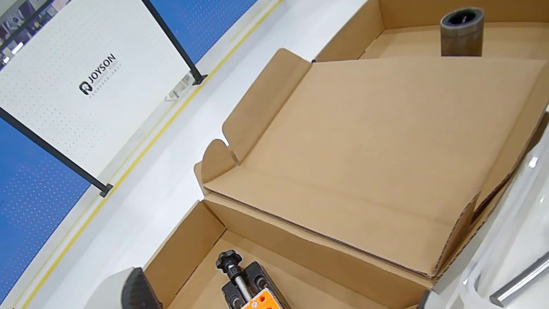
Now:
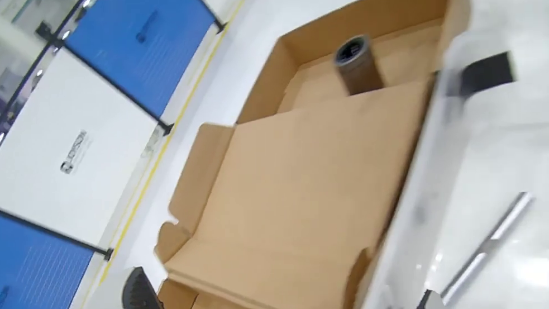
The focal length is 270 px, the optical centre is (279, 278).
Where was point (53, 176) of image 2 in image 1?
[69, 93]
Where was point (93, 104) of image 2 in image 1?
[130, 30]
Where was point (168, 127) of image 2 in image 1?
[200, 77]
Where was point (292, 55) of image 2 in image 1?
[382, 15]
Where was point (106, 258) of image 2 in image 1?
[103, 193]
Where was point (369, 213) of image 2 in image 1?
[469, 169]
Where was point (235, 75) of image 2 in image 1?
[284, 44]
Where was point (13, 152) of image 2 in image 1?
[34, 55]
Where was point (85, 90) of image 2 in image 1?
[125, 13]
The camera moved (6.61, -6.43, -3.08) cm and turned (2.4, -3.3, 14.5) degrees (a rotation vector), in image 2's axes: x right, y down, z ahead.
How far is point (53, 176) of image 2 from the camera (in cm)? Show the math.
Same point in image 1: (69, 93)
Lens distortion: too large to triangulate
Depth by eye ≈ 202.4 cm
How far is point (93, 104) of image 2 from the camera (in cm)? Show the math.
Same point in image 1: (130, 30)
Lens distortion: too large to triangulate
Depth by eye ≈ 212.3 cm
